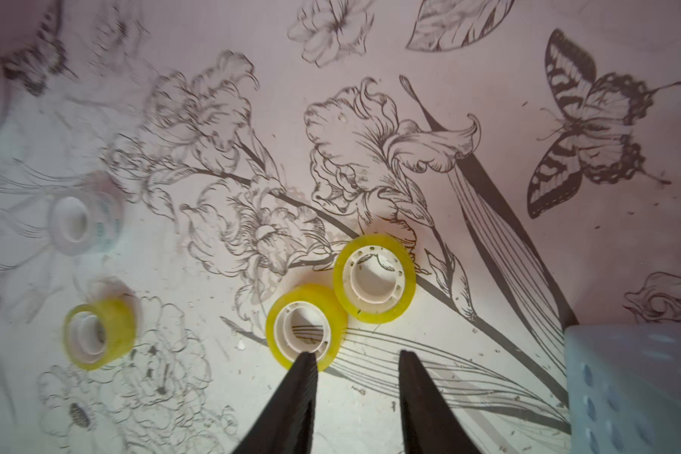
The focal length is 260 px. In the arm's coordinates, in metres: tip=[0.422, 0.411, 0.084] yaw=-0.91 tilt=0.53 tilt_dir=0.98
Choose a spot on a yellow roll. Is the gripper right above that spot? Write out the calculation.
Yellow roll: pixel (99, 325)
Spot straight below the gripper: (374, 323)
Error right in the picture ~ -0.222 m
Error up in the picture ~ -0.023 m
Picture right, in the arm's axes = (cos(yaw), sin(yaw)) = (cos(-0.91), sin(-0.91)) = (0.614, -0.790)
Picture up, in the arm's axes = (-sin(yaw), cos(yaw)) = (0.790, 0.614)
Move = error right * picture right + error up * picture up = -0.222 * (0.614, -0.790) + (-0.023) * (0.790, 0.614) = (-0.154, 0.161) m
Target = tip + move = (0.422, 0.411) + (-0.154, 0.161) = (0.268, 0.572) m
Length of the move = sqrt((-0.154)**2 + 0.161**2) = 0.223 m
Lined up (within 0.02 m)? 0.223 >= 0.02, so no
